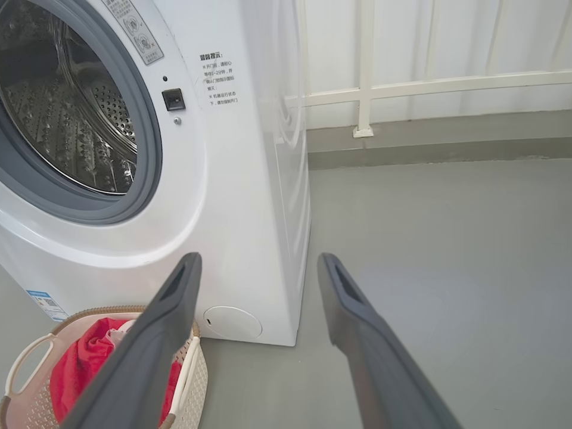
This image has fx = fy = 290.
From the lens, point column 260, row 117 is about 0.29 m away.
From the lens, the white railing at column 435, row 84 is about 1.02 m away.
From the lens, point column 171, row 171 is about 0.35 m away.
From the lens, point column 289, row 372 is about 0.49 m away.
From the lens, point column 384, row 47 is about 1.00 m away.
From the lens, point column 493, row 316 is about 0.55 m away.
